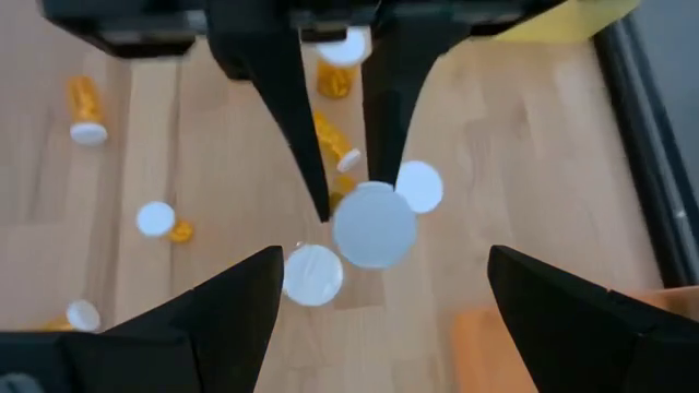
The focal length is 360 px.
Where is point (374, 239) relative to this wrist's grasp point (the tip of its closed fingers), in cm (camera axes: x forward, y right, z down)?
(0.0, -0.3, -0.6)

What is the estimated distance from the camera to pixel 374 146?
15.1cm

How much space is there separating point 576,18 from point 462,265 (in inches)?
11.95

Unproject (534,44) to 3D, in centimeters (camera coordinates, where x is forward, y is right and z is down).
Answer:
(42.7, 22.4, -18.8)

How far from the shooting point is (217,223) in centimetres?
32.7

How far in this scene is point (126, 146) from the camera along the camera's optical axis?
33.4 cm

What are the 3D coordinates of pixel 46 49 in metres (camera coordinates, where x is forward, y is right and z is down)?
(0.348, -0.302, -0.148)

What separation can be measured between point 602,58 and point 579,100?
69 millimetres

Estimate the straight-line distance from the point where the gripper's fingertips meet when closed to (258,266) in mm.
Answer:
40

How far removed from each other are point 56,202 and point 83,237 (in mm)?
42

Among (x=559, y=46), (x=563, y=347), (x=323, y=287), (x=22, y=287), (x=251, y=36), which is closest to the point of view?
(x=563, y=347)

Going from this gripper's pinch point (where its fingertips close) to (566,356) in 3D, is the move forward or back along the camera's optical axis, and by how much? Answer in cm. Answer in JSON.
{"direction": "back", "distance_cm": 3.5}

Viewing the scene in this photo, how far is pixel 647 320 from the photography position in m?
0.061

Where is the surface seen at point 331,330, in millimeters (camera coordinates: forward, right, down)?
(316, -17, 118)

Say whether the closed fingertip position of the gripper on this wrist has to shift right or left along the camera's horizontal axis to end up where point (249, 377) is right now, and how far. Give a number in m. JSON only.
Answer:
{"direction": "left", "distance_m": 0.034}

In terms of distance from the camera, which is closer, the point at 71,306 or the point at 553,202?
the point at 71,306

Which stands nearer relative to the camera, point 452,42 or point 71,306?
point 452,42

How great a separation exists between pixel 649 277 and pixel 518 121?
212 millimetres

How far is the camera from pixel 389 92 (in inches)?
5.28

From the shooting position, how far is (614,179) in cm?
39.2

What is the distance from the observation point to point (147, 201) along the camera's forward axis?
0.323 meters

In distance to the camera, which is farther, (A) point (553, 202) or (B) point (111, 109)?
(A) point (553, 202)

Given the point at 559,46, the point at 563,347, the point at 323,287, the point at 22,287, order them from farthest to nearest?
the point at 559,46 > the point at 22,287 > the point at 323,287 > the point at 563,347

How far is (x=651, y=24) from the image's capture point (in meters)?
0.450

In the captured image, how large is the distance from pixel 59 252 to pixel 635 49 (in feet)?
2.118

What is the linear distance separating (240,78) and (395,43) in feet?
0.221

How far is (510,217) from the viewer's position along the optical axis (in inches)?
14.37
